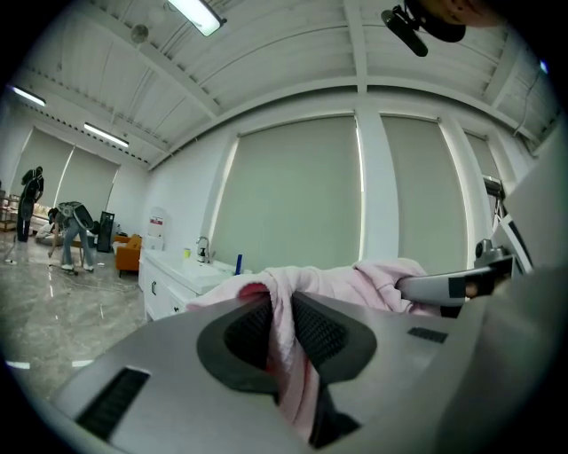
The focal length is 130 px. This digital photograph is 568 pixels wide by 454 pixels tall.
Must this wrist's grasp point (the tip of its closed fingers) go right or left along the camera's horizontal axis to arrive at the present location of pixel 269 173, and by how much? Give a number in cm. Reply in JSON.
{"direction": "left", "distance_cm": 15.3}

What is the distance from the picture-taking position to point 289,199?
1.216m

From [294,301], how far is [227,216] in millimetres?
1538

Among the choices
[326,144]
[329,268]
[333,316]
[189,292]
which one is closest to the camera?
[333,316]

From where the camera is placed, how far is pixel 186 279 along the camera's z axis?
25.53 inches

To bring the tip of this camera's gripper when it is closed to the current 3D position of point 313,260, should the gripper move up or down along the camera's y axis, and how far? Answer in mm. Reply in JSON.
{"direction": "down", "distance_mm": 206}

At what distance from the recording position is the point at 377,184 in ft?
2.715

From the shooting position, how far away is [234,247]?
1356 millimetres

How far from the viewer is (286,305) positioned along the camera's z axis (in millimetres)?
95

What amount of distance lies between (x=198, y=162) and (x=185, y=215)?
33.79 inches

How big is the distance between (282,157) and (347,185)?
2.441ft

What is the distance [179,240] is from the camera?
1571 mm

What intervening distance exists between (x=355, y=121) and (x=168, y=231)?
2.937 metres

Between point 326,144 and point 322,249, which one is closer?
point 322,249

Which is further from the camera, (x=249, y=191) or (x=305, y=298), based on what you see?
(x=249, y=191)

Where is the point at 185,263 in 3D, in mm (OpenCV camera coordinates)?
(-896, 333, 1053)

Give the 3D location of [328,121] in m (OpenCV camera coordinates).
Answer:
(0.509, -1.187, 1.222)

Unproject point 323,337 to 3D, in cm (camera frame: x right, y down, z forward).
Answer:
(2.4, 6.6, 6.6)

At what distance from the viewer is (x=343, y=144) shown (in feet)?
3.635

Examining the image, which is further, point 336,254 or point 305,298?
point 336,254

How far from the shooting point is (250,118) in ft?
4.891

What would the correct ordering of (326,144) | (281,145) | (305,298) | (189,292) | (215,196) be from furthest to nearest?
(215,196) > (281,145) > (326,144) > (189,292) > (305,298)

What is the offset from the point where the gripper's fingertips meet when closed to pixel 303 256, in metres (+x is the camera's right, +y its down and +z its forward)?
(0.162, 0.183, 0.956)

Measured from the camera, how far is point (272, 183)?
4.342ft

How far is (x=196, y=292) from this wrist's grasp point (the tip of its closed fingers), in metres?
0.742

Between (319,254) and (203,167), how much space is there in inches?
74.56

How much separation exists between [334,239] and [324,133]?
1.107 metres
